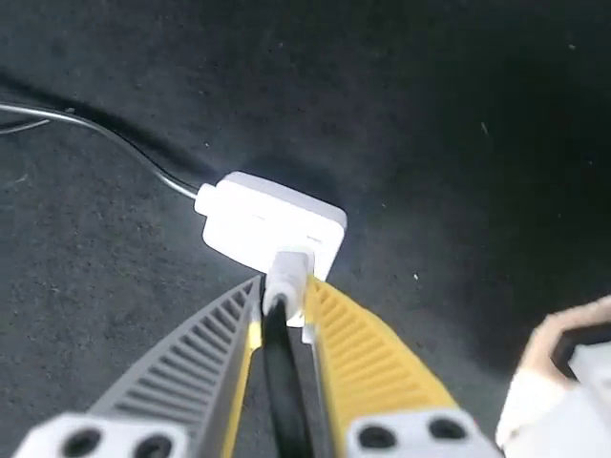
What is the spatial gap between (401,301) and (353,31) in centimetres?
10.8

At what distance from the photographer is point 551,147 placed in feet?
0.502

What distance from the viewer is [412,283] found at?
17.9 centimetres

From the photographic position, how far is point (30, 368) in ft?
0.789

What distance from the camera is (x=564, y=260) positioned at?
163 millimetres

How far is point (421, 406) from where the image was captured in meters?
0.081

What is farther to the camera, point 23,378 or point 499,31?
point 23,378

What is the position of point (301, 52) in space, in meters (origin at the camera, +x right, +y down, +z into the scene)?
(0.002, -0.064, 0.161)

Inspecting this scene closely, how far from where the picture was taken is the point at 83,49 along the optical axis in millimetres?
178

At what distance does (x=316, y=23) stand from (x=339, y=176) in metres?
0.056

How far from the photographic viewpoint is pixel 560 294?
0.167 metres

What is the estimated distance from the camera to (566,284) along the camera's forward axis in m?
0.166

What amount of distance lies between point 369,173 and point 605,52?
86 millimetres

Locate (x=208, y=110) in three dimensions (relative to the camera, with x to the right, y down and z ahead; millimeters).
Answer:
(-35, -46, 175)

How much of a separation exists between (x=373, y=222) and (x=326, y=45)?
70mm

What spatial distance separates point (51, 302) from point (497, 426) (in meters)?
0.222

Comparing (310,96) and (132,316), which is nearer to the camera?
(310,96)

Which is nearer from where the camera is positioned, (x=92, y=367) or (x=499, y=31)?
(x=499, y=31)

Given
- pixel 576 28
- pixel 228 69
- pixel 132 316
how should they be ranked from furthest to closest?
pixel 132 316
pixel 228 69
pixel 576 28

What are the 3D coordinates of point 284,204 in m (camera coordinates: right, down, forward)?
(-0.004, -0.007, 0.162)

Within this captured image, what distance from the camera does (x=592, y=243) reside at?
159 mm

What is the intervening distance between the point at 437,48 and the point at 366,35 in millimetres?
25

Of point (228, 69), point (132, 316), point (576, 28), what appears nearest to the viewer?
point (576, 28)
